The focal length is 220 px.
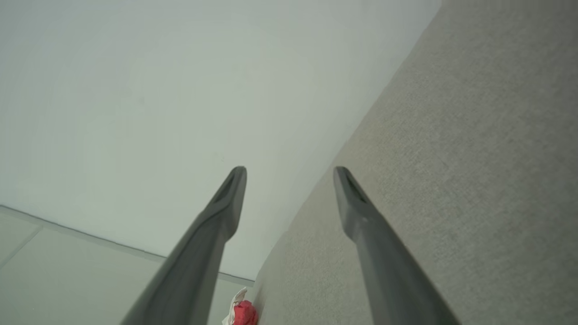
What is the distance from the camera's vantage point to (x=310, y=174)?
73.7 cm

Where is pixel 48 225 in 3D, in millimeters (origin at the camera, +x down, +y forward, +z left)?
(320, 997, 1165)

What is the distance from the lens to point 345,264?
0.281 metres

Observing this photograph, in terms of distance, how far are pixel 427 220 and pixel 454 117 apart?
0.339 feet

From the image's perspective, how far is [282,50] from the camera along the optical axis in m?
0.533

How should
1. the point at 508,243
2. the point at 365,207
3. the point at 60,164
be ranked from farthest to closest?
1. the point at 60,164
2. the point at 508,243
3. the point at 365,207

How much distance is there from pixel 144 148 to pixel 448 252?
838 millimetres

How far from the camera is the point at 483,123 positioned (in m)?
0.178

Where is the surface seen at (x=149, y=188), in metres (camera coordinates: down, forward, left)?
(0.112, 0.833, 0.537)

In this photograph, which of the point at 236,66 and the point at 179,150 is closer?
the point at 236,66

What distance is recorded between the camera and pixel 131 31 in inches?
20.90

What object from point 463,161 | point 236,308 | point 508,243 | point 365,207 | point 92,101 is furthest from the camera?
point 92,101

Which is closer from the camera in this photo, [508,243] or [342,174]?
[342,174]

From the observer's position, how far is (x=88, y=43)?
0.551m

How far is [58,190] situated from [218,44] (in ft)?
3.165

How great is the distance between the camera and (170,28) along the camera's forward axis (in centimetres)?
52.2

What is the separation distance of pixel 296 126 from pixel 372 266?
592 mm

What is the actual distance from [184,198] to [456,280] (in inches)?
34.40

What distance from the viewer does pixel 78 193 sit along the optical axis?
877mm

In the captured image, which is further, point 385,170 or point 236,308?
point 236,308

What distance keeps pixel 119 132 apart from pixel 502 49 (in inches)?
35.55

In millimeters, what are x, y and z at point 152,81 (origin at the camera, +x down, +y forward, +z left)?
(-217, 599, 377)

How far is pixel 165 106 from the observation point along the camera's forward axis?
639 mm
